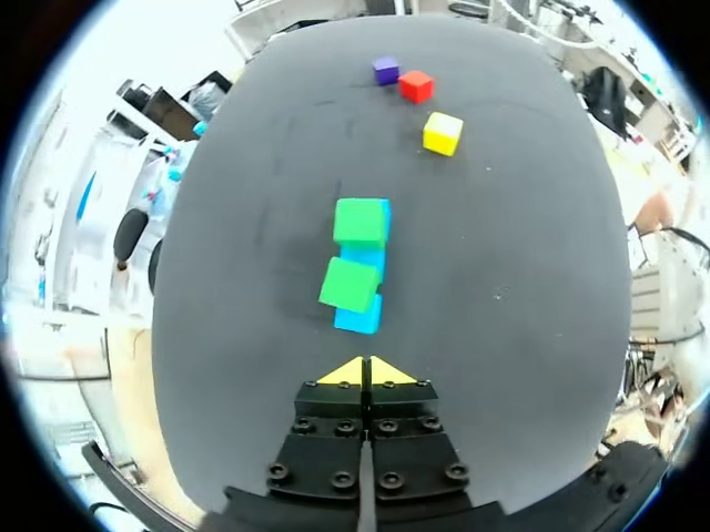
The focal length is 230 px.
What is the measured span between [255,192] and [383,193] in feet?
0.494

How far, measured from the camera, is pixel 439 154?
0.213m

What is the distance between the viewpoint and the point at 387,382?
0.257 feet

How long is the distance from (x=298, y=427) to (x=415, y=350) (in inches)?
5.70

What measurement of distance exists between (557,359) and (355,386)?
21.2cm

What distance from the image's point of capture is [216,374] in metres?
0.216

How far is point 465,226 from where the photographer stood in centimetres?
19.7

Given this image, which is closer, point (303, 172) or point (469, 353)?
point (469, 353)

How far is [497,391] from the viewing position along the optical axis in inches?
6.54

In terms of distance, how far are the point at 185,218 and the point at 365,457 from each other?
1.253 feet

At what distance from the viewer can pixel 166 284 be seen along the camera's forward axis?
251 millimetres

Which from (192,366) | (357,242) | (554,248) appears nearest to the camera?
(357,242)

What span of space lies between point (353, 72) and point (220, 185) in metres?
0.258

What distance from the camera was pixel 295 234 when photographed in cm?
22.4

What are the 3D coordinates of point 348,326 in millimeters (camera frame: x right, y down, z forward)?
(-13, 42, 171)

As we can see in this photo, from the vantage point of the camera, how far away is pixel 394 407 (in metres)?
0.064

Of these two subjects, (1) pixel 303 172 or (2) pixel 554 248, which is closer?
(2) pixel 554 248

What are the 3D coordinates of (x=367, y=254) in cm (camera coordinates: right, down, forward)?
(0.1, -1.2, 17.6)

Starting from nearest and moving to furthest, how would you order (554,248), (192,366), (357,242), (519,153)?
(357,242) < (554,248) < (519,153) < (192,366)

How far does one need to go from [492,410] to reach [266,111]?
47.1 cm

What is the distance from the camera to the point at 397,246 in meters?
0.204

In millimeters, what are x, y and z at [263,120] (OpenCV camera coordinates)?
(-151, -222, 268)

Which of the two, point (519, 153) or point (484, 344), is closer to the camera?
point (484, 344)
